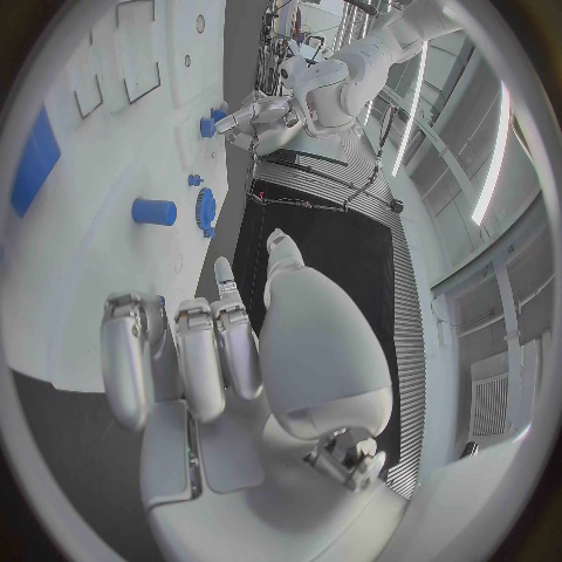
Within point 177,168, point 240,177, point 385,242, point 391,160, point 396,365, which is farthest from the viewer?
point 391,160

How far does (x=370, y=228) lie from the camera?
4.211 ft

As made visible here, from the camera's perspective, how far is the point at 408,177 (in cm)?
212.3

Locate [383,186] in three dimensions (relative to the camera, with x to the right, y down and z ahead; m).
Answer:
(1.514, -1.065, 1.772)

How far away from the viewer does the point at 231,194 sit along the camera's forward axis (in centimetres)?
46.5

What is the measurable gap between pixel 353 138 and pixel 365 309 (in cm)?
238.4

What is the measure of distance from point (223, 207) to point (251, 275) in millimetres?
598

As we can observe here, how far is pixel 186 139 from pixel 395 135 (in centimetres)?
400.5

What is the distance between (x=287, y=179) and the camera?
1.13 metres

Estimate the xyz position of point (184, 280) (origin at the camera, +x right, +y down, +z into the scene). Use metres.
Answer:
(-0.149, -0.001, 0.233)

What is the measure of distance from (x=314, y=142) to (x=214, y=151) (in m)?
0.62

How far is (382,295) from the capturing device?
45.62 inches

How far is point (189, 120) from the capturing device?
0.14 meters

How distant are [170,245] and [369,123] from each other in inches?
157.57

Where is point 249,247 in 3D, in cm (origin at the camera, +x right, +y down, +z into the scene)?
(-17.0, -17.5, 101.9)

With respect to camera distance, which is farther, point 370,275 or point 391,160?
point 391,160

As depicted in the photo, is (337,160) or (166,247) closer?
(166,247)

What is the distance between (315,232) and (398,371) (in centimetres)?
121.3

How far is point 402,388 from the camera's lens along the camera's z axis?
101.8cm

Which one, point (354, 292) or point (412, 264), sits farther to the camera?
point (412, 264)

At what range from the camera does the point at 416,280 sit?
1378mm

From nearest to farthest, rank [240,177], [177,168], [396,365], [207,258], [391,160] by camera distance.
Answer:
[177,168]
[207,258]
[240,177]
[396,365]
[391,160]

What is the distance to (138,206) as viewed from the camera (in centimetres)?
9.4
